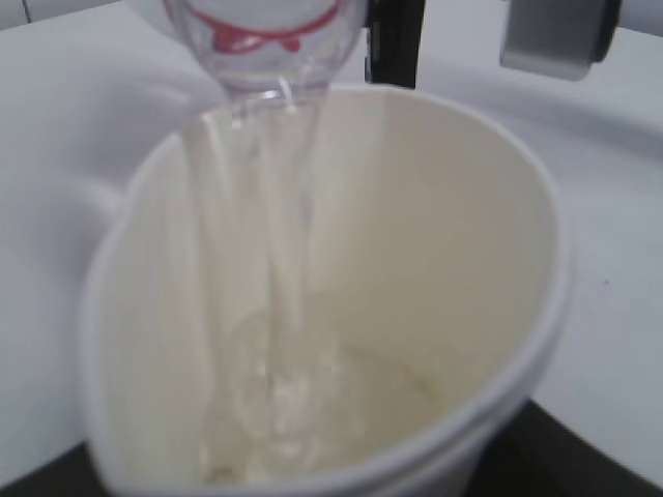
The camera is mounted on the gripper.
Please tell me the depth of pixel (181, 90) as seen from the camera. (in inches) roughly 12.0 in
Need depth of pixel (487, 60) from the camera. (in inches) roughly 15.0 in
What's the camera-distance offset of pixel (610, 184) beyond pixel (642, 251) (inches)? roughly 1.6 in
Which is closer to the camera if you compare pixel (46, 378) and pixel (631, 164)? pixel (46, 378)
